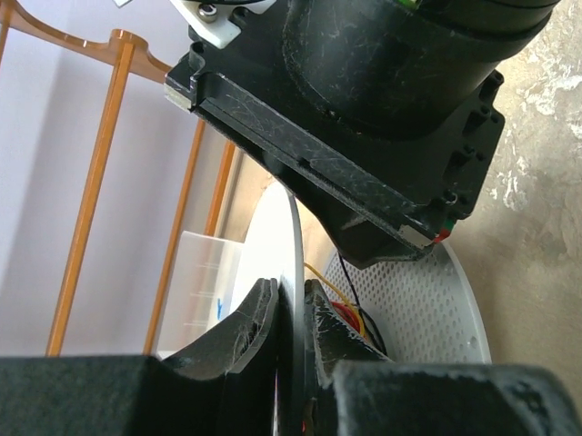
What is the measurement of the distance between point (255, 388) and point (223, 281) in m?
0.407

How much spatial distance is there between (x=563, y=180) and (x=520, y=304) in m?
0.060

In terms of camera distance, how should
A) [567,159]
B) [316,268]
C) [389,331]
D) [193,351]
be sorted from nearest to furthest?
[193,351] → [567,159] → [389,331] → [316,268]

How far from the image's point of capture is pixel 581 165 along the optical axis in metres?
0.163

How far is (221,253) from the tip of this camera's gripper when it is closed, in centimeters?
35.9

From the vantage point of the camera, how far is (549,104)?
0.591ft

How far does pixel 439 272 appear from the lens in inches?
6.47

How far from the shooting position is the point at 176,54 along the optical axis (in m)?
0.681

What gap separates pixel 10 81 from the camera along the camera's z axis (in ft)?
1.829

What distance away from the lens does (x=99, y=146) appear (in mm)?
467

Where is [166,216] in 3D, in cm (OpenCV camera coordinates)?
(-20.6, -0.2, 66.4)

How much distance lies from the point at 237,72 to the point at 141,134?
572 mm

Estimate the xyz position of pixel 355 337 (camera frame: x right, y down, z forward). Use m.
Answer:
(0.014, 0.027, 0.087)

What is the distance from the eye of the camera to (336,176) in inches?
4.36

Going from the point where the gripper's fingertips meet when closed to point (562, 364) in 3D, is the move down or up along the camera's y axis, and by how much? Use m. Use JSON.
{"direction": "down", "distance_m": 0.034}

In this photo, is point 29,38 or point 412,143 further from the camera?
point 29,38

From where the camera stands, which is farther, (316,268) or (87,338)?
(87,338)

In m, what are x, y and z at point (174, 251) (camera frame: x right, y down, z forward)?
(-0.190, 0.054, 0.649)

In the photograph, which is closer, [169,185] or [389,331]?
[389,331]

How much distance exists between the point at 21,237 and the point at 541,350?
66.7 cm

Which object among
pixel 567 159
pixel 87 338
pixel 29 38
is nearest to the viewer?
pixel 567 159

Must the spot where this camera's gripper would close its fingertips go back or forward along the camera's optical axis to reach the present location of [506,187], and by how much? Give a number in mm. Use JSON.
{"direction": "forward", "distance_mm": 43}

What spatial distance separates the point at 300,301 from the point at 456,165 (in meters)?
0.063

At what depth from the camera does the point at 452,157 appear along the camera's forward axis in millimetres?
117

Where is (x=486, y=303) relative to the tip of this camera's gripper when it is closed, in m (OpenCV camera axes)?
(0.096, 0.016, 0.040)

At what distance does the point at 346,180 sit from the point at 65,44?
583 mm

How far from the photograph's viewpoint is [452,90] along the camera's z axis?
93 millimetres
